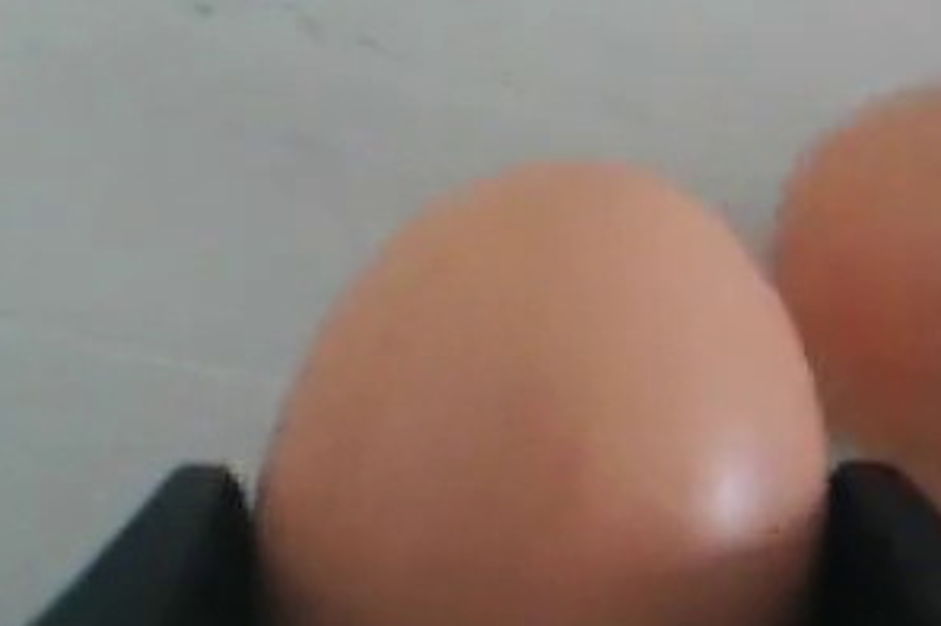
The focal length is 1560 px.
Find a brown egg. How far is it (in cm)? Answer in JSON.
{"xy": [545, 490], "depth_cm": 10.1}
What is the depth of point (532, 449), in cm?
10.2
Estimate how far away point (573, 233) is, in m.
0.113
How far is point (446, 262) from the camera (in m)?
0.114
